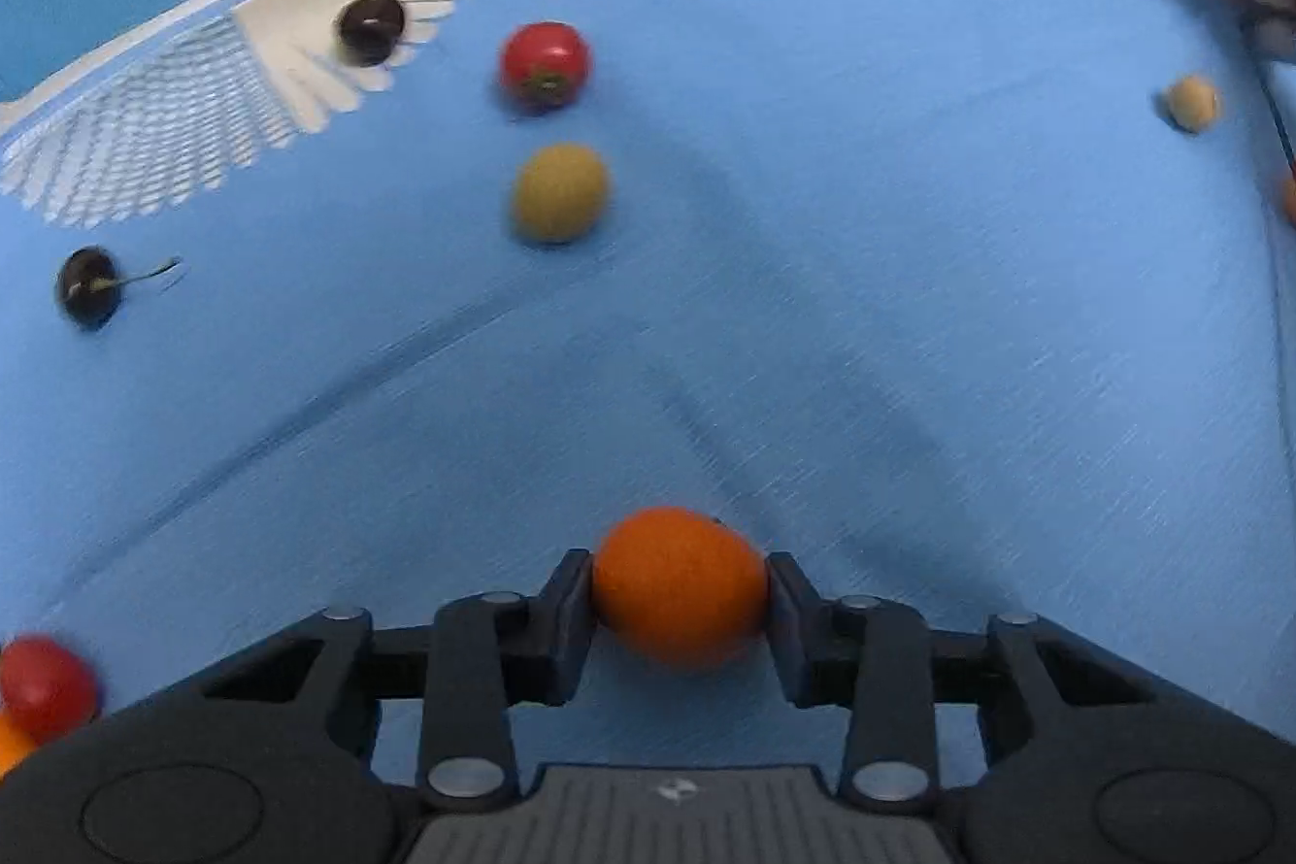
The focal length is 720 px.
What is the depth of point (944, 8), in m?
0.266
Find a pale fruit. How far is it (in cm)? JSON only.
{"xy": [1193, 103], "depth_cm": 24.5}
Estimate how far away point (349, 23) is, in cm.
22.6
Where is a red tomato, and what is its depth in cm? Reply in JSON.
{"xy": [545, 64], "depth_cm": 21.1}
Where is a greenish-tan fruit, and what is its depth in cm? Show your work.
Location: (559, 192)
Endpoints: (550, 246), (569, 141)
Size in the image = sqrt((569 - 550)**2 + (246 - 141)**2) = 107 px
Real size ~ 3.0 cm
Distance from the camera = focal length * real size / size in the image = 720 * 3.0 / 107 = 20.2 cm
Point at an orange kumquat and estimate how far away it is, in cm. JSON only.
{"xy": [681, 585], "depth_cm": 12.4}
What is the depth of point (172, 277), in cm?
19.3
